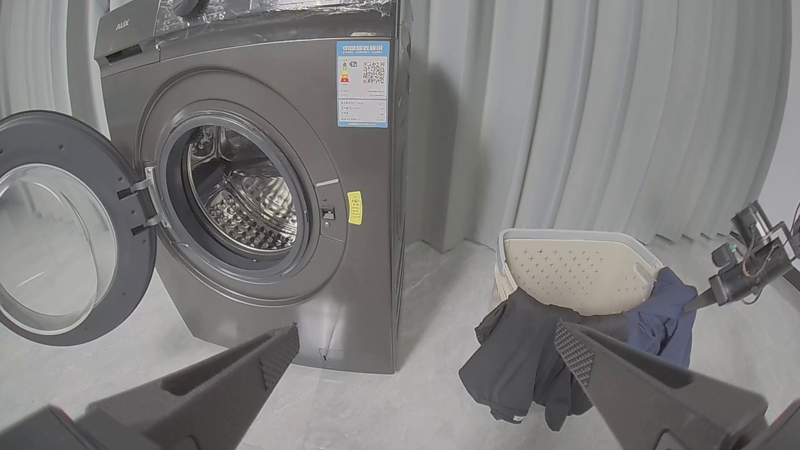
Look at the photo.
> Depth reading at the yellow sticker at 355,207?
~0.41 meters.
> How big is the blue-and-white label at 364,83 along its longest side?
~0.11 meters.
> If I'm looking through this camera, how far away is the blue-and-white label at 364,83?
~0.34 meters.
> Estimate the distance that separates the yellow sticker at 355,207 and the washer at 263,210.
~0.46 meters.
